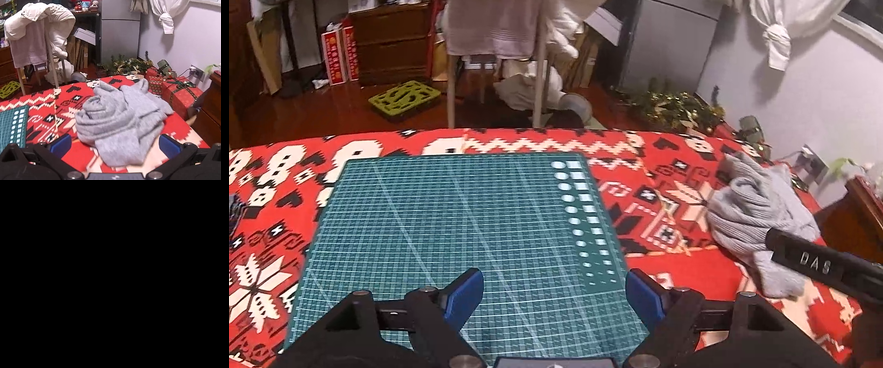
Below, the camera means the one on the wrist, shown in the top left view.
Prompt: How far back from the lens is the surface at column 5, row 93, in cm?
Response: 117.0 cm

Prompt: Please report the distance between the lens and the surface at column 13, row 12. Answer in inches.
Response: 48.5 in

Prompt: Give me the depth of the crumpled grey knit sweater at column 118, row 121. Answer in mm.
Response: 212 mm

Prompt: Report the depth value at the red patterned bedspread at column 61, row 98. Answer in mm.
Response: 351 mm

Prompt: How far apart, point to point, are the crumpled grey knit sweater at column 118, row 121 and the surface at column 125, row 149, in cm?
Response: 4.6 cm

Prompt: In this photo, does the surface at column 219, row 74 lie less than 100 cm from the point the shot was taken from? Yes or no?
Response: Yes

